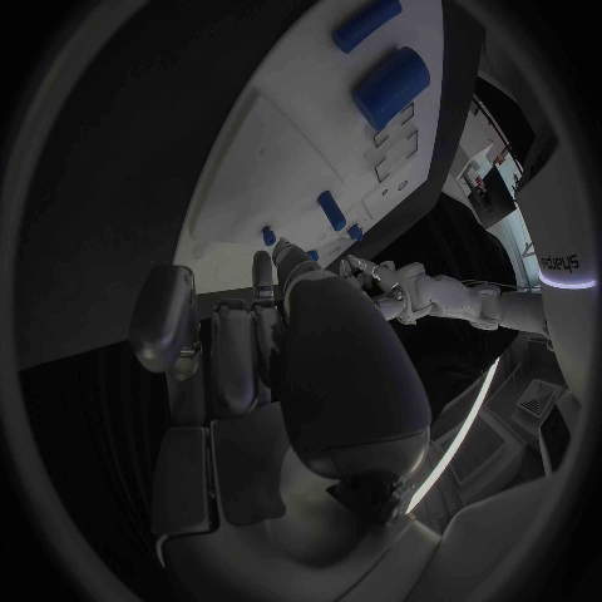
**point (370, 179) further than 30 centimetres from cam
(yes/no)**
No

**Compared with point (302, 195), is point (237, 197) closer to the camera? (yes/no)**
Yes

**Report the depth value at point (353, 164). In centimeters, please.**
Somewhere near 17.3 centimetres.

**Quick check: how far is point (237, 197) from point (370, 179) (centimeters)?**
Looks like 19.8 centimetres.

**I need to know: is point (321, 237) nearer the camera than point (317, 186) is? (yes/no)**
No

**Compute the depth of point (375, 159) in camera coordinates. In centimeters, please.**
Roughly 15.7 centimetres from the viewpoint.

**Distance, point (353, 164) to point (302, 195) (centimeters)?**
It's about 7.7 centimetres.

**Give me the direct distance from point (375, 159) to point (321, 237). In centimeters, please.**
It's about 15.3 centimetres.

